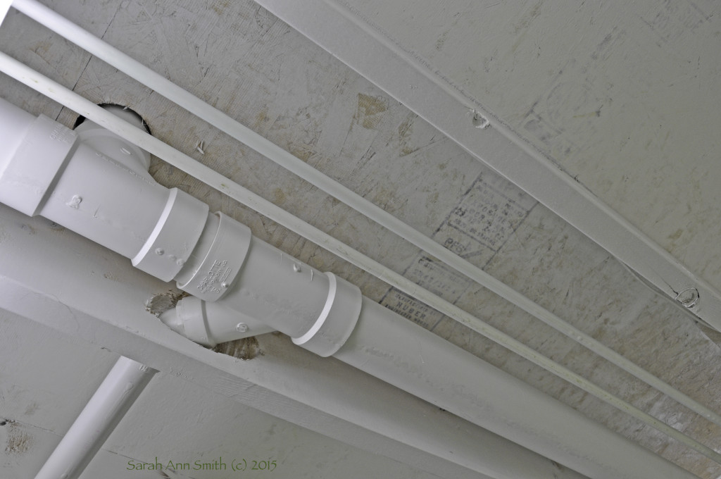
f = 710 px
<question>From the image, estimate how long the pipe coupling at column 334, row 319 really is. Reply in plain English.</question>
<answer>3.9 inches or so.</answer>
